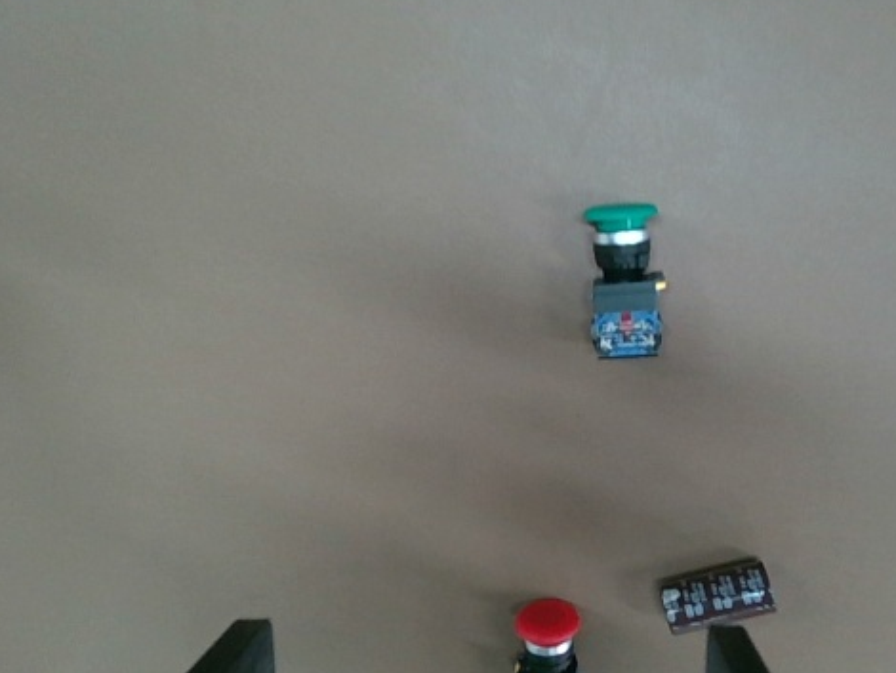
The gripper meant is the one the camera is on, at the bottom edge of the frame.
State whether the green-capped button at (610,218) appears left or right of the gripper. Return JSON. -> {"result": "right"}
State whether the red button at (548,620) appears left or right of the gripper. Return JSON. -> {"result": "right"}
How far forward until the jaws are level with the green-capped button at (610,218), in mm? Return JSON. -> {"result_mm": 226}
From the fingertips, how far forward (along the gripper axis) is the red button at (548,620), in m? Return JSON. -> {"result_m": 0.257}
